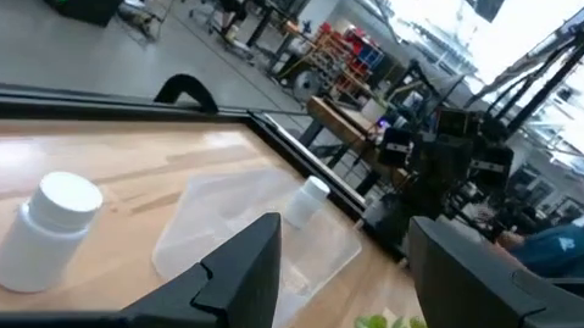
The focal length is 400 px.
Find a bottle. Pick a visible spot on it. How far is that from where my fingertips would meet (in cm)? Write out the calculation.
Where the fingertips would meet: pixel (351, 237), depth ≈ 11.0 cm
Bottle: pixel (50, 227), depth ≈ 23.2 cm
Ahead = object depth − fingertip depth = 23.2 − 11.0 = 12.2 cm
Right of the fingertips ≈ -16.7 cm
Down from the fingertips ≈ 1.6 cm
Distance = √(ahead² + right² + down²) = √(12.2² + (-16.7)² + 1.6²) = 20.7 cm
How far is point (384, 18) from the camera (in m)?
4.42
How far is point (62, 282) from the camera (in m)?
0.27
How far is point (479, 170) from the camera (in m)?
0.57
